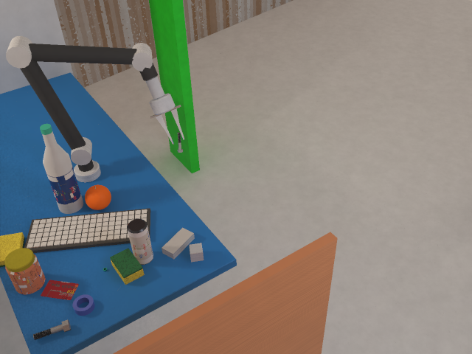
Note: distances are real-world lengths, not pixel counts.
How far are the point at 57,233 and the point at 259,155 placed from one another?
1.88 m

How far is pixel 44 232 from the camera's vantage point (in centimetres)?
150.3

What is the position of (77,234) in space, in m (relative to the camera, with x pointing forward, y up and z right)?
(1.494, -0.167, -0.465)

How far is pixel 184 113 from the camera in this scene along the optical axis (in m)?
2.83

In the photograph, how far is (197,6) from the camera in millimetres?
4345

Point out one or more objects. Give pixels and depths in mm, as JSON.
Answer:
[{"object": "cube", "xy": [196, 252], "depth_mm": 1400}, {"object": "jar", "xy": [24, 271], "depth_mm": 1299}]

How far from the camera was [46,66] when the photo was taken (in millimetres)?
2210

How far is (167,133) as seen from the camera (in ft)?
5.53

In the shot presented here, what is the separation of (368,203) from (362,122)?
81.6cm

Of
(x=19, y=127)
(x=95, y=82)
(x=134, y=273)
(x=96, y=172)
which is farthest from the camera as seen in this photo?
(x=95, y=82)

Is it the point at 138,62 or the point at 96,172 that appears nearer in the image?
the point at 138,62

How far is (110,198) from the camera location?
1.59m

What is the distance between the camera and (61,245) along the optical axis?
146.4 centimetres

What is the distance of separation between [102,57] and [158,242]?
57.3cm

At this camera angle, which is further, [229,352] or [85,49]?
[85,49]

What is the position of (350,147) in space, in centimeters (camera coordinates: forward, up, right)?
(326.3, 19.1, 73.3)

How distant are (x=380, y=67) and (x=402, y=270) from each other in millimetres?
2064

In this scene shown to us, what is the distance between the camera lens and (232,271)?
2.52 m
